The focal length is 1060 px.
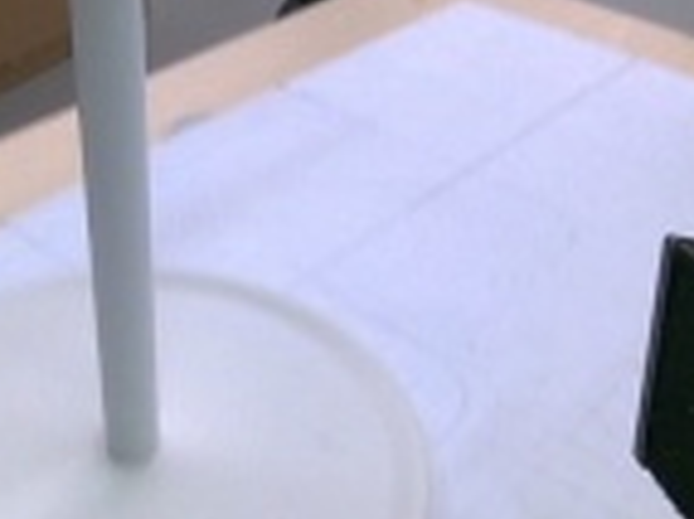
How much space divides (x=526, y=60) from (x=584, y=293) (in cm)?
24.4

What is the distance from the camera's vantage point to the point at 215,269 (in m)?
0.473

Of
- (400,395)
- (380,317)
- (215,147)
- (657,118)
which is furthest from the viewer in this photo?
(657,118)

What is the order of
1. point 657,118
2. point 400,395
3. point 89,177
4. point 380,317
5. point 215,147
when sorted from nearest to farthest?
point 89,177
point 400,395
point 380,317
point 215,147
point 657,118

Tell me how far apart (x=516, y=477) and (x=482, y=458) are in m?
0.014

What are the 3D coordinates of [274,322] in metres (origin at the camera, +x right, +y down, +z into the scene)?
(-0.031, 0.026, 0.432)

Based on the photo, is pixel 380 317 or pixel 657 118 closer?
pixel 380 317

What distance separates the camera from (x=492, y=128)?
1.999ft

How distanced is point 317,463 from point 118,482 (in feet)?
0.230

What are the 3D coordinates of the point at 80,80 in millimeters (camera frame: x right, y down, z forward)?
(-72, -48, 276)

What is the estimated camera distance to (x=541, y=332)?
46.5 cm

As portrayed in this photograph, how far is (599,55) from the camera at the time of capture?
706mm

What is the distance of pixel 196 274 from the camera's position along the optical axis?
17.77 inches

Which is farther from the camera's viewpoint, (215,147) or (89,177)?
(215,147)

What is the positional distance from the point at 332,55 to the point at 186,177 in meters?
0.199

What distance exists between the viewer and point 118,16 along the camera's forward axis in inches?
10.39

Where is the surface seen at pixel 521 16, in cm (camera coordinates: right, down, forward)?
(12.3, -17.6, 78.6)

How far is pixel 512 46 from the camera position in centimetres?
70.8

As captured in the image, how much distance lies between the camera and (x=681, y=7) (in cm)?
264.1

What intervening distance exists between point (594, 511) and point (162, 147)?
0.291 metres

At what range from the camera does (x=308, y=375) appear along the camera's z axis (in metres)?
0.408
